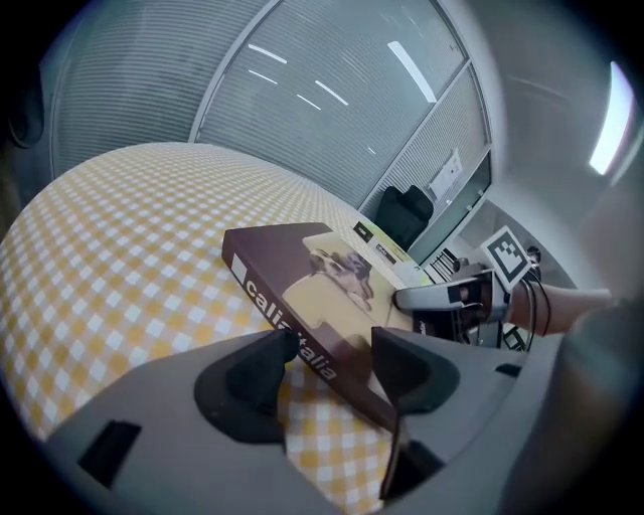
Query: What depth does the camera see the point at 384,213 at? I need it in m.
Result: 1.051 metres.
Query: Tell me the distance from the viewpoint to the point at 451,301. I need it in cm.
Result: I'd estimate 13.2 centimetres.
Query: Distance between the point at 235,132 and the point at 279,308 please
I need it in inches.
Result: About 32.4 inches, straight-line.
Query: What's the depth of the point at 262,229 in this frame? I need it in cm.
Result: Approximately 14.7 centimetres.
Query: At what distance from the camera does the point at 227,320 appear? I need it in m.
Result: 0.095 metres from the camera.
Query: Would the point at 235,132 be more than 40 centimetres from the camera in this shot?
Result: Yes.
